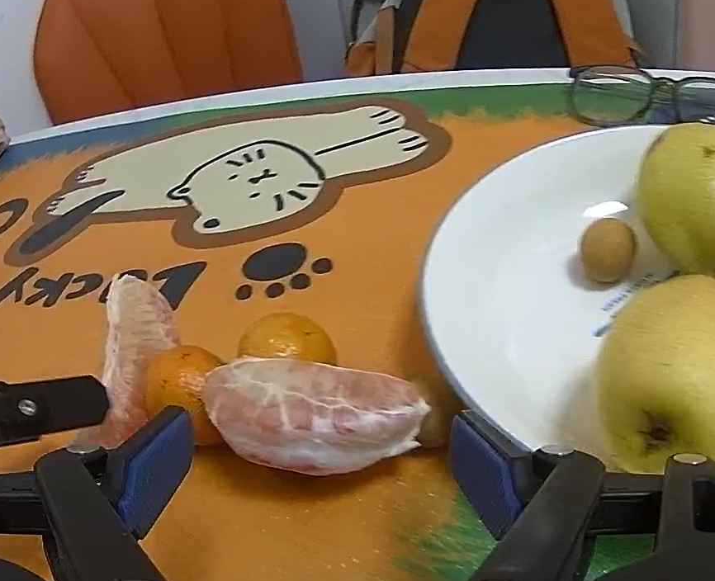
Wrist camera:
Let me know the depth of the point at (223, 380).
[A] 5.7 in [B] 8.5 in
B
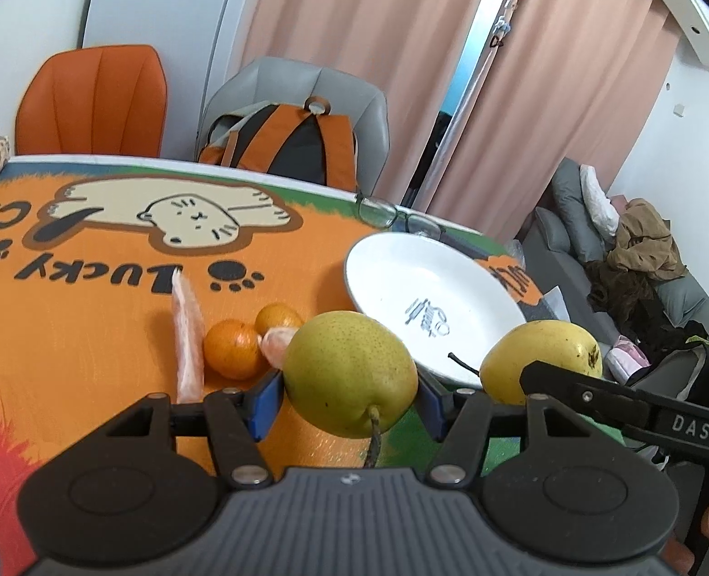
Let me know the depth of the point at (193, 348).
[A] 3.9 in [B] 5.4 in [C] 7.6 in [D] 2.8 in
C
